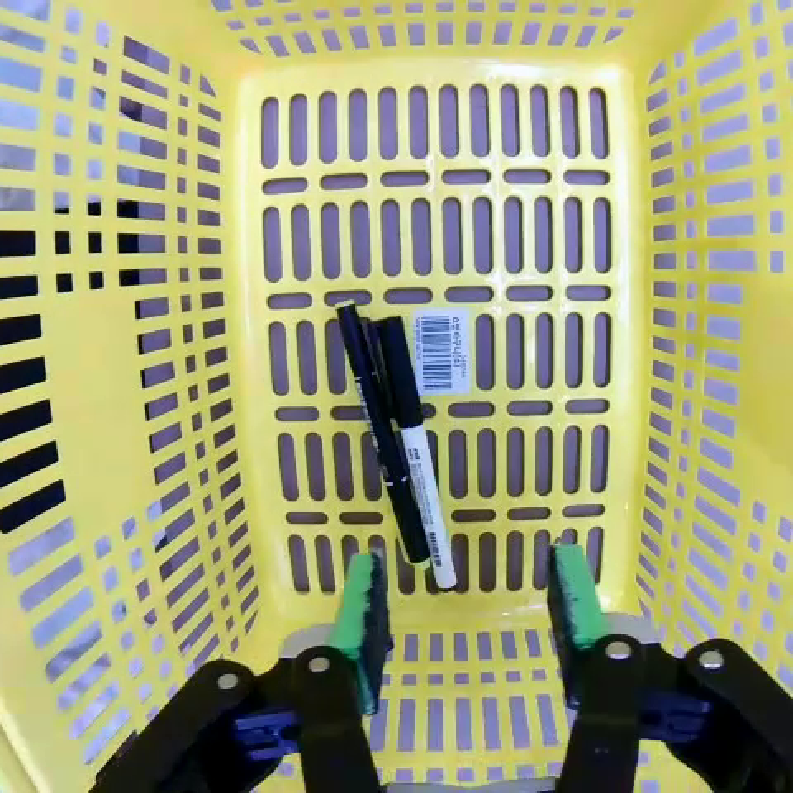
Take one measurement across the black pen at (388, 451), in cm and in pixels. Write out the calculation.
True span: about 12.6 cm
Edge pixels: (345, 304), (421, 561)
Span in pixels = sqrt((421 - 345)^2 + (561 - 304)^2) = 268 px
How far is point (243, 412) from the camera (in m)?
0.27
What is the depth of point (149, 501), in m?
0.19
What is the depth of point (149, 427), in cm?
19.5
